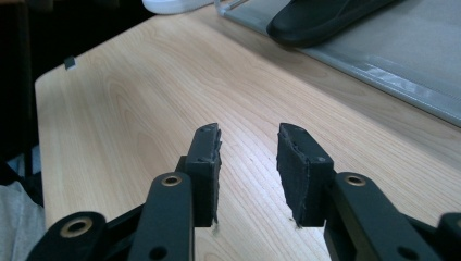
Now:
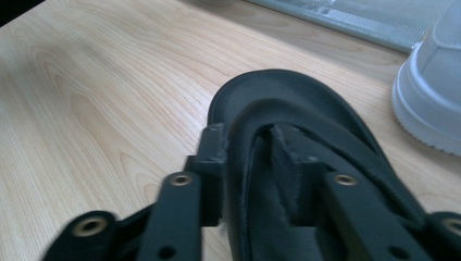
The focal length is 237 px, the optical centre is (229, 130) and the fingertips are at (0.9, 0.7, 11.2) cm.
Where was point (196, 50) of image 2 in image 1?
[264, 107]
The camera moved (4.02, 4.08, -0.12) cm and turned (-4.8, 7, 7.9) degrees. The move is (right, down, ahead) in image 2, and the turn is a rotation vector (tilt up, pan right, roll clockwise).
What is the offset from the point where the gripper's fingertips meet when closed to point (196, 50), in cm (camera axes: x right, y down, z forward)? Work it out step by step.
Same point in image 1: (264, 107)
Lens distortion: small
With the camera's turn undone = (264, 107) rotated by (4.8, -7, -7.9) degrees = (230, 84)
Disparity in x = 230 - 196 = 34 px
Pixels from centre = 230 - 229 = 1 px
Depth = (focal length × move right - pixels from centre × move ahead) / disparity = (237 × 4.02 - 1 × (-0.12)) / 34 = (952.74 - (-0.12)) / 34 = 952.86 / 34 = 28.0 cm
Right of the camera = (x - centre x) × depth / focal length = (196 - 229) × 28.0 / 237 = -3.9 cm
Down from the camera = (y - centre y) × depth / focal length = (50 - 130) × 28.0 / 237 = -9.5 cm
Offset = (right, down, depth) - fingertips = (-3.9, -9.5, 28.0) - (0.9, 0.7, 11.2) = (-4.8, -10.2, 16.8) cm
If I closed now, would that point be between the fingertips? no
